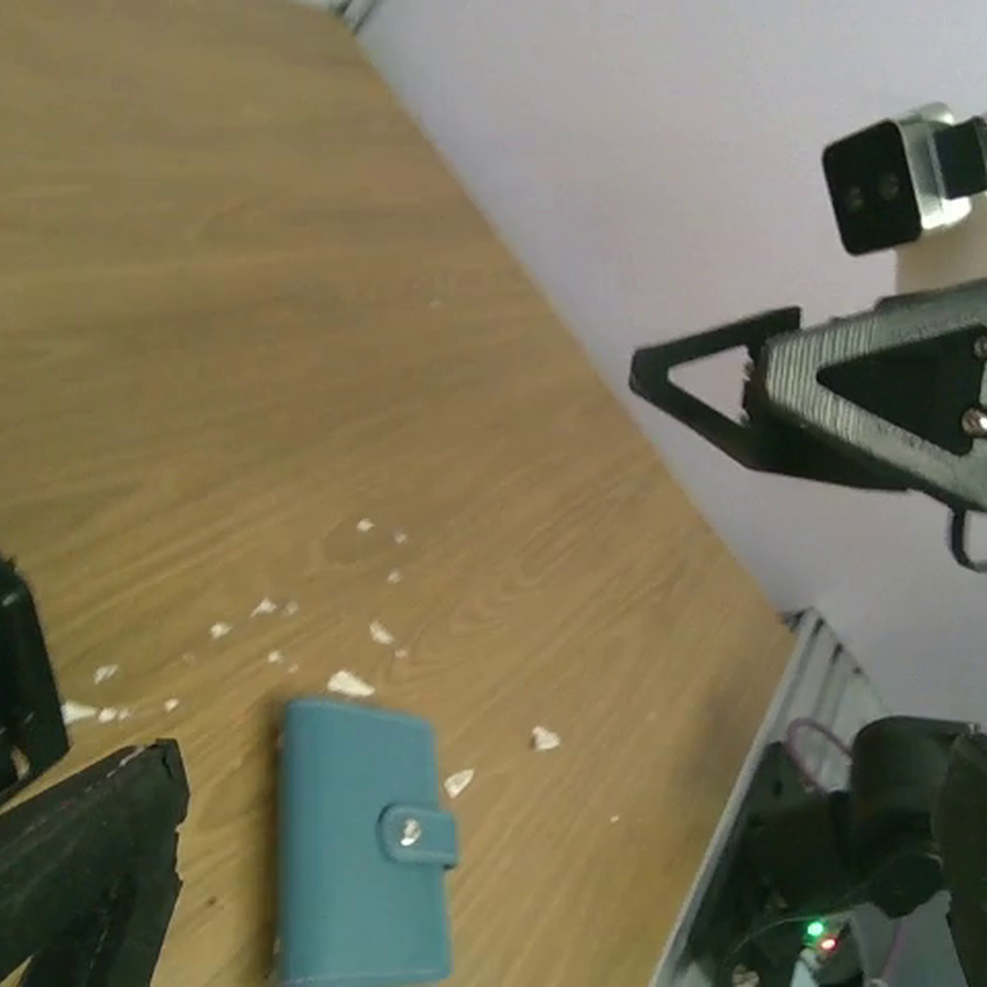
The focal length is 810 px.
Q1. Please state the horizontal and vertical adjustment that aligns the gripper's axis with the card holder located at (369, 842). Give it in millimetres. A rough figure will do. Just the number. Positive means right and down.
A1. (-71, +179)

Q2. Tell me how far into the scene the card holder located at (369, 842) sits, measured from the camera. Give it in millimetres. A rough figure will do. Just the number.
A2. 309

